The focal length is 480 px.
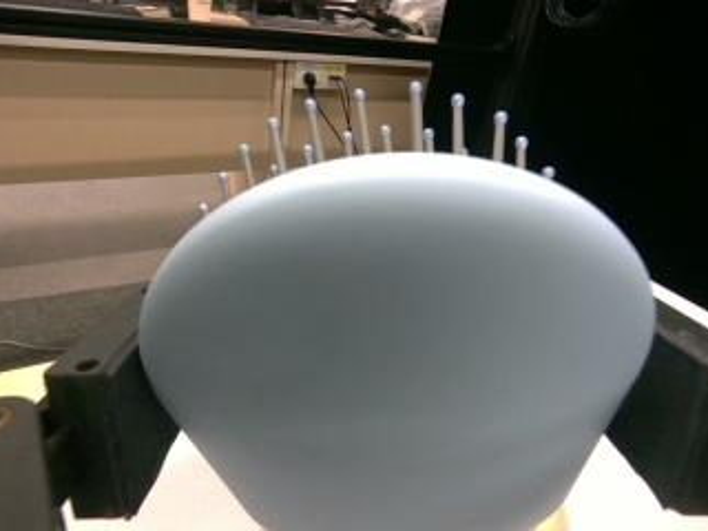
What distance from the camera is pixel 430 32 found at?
5.785 ft

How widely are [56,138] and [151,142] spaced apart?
25.2cm

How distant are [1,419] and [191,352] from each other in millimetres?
25

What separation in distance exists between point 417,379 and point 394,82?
1.743 metres

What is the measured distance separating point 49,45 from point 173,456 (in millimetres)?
1323

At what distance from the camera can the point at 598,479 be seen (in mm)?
294

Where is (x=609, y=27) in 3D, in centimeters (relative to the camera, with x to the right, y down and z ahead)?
(57.4, -53.5, 108.5)

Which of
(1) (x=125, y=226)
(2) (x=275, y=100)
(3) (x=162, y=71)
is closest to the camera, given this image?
(3) (x=162, y=71)

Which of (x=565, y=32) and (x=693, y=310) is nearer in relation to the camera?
(x=693, y=310)

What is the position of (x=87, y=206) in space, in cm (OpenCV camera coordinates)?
(-112.1, -24.6, 198.5)

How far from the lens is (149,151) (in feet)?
4.782

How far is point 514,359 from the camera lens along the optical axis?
0.221ft

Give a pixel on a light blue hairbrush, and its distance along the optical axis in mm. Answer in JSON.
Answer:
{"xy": [394, 344], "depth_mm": 66}

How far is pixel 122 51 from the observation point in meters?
1.290

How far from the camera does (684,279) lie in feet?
3.457

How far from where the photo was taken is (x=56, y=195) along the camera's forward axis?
6.688ft

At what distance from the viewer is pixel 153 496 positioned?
24.4cm

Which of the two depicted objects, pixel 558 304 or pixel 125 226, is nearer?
pixel 558 304
